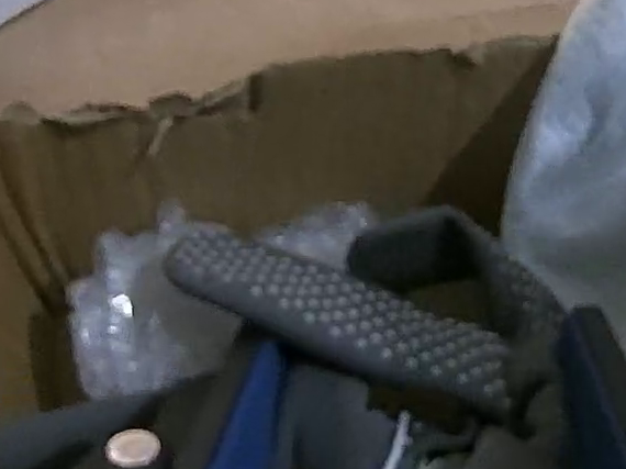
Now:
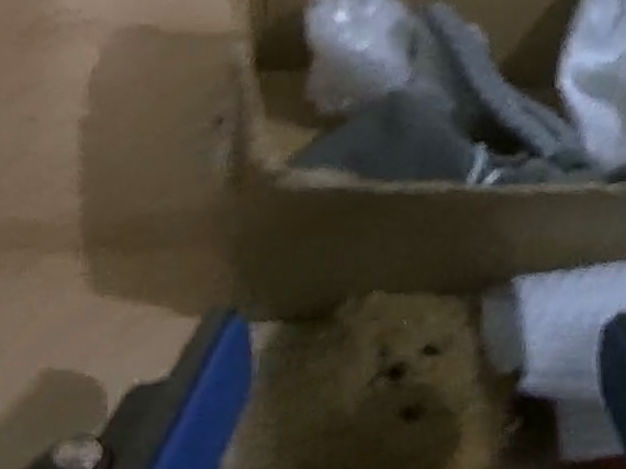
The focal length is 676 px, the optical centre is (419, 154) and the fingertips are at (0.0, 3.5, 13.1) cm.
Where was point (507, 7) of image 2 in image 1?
[409, 154]
